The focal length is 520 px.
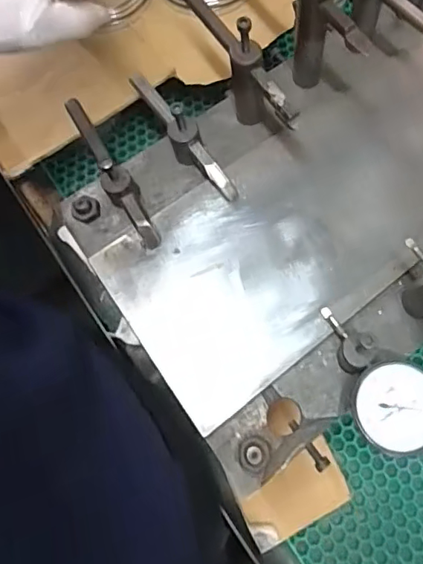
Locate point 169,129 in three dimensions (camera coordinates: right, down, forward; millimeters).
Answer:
(-32, -118, 395)

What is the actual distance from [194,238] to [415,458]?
0.904 ft

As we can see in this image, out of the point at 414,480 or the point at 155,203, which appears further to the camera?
the point at 414,480

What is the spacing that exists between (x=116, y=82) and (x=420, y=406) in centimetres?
36.8

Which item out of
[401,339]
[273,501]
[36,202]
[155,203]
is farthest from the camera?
[36,202]

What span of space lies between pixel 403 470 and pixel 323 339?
182 mm

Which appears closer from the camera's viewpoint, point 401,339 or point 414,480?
point 401,339

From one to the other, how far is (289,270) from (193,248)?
0.241ft

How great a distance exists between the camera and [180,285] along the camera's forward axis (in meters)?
0.392

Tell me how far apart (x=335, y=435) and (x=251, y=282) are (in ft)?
0.597

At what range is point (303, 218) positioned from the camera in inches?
15.44

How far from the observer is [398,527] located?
1.521 ft

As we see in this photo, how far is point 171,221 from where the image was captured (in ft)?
1.328

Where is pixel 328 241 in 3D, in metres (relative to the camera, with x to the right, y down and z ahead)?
(0.088, -0.032, 0.385)

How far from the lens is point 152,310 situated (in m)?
0.389

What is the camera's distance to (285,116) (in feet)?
1.134

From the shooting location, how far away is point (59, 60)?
0.485 metres

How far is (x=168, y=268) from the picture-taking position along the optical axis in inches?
15.57

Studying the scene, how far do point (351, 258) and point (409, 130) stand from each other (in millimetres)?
127

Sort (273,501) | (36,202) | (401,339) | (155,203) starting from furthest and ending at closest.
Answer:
(36,202), (273,501), (155,203), (401,339)

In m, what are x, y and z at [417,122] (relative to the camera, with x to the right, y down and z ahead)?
(0.172, -0.134, 0.405)

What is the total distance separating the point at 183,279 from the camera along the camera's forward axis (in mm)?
392
